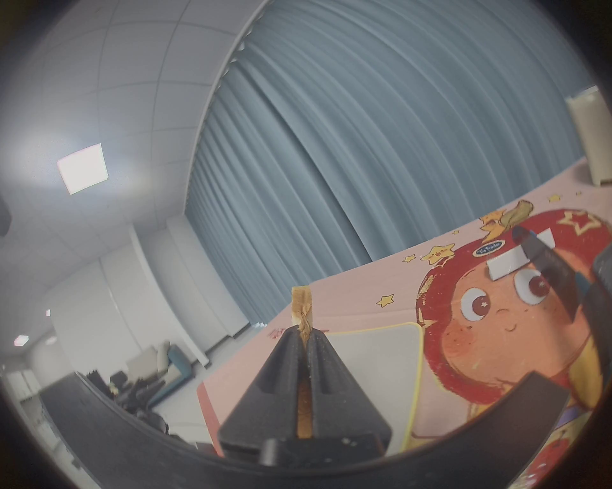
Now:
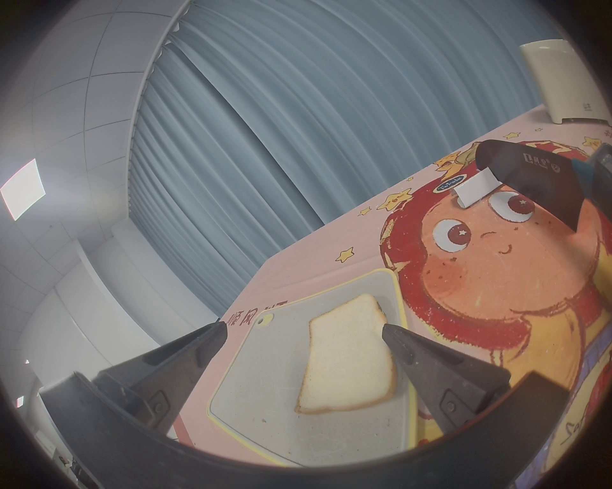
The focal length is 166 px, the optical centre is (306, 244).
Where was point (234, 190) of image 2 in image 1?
[287, 210]
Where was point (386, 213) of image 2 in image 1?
[428, 266]
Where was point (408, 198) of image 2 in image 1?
[450, 255]
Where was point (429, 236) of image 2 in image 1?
[457, 301]
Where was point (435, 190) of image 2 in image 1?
[474, 253]
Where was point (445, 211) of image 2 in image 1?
[477, 279]
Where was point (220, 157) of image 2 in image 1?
[278, 178]
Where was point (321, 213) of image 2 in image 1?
[367, 244]
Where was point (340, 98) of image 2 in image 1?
[395, 134]
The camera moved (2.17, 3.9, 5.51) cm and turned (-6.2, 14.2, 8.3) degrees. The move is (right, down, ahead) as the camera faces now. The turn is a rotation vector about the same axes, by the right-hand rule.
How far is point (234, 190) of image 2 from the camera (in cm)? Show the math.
Same point in image 1: (287, 210)
Lens distortion: small
Without the rotation = (287, 210) rotated by (6.2, -14.2, -8.3) degrees = (235, 194)
Parallax in y = 194 - 190 = 4 px, too small to triangulate
Depth by eye ≈ 114.4 cm
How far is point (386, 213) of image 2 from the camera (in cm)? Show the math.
Same point in image 1: (428, 266)
Lens distortion: too large to triangulate
Depth by eye ≈ 29.2 cm
